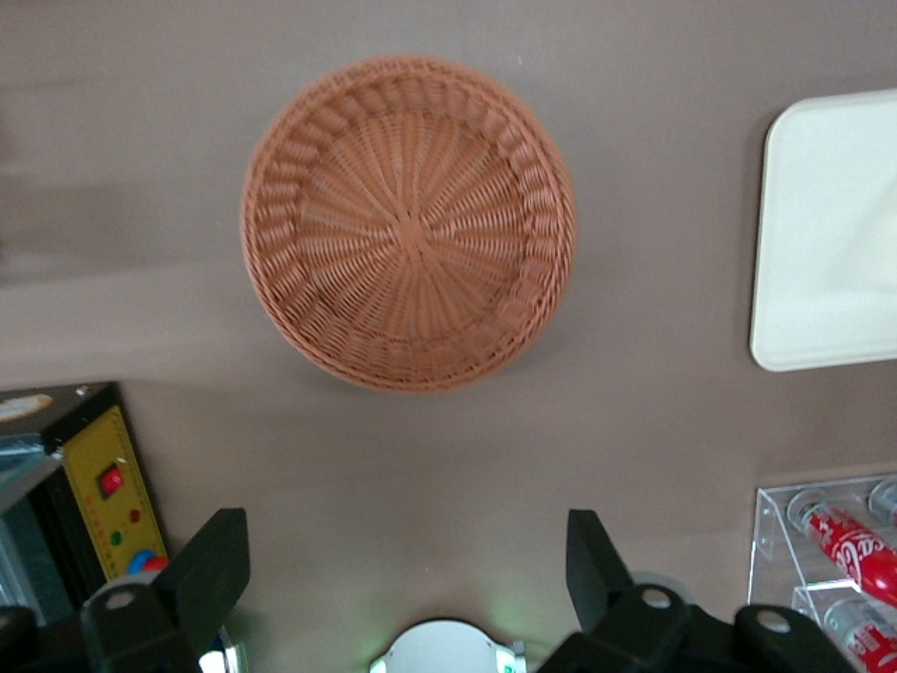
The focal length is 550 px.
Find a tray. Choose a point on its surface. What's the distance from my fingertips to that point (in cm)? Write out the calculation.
Where the fingertips would meet: at (412, 518), depth ≈ 16.3 cm
Tray: at (827, 232), depth ≈ 53.9 cm
Forward = object depth − fingertip depth = 53.9 − 16.3 = 37.6 cm
Right of the fingertips ≈ 38.7 cm
Down from the fingertips ≈ -16.4 cm
Distance = √(forward² + right² + down²) = √(37.6² + 38.7² + (-16.4)²) = 56.4 cm
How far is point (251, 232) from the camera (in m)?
0.471
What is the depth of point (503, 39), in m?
0.478
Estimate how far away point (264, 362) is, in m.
0.568
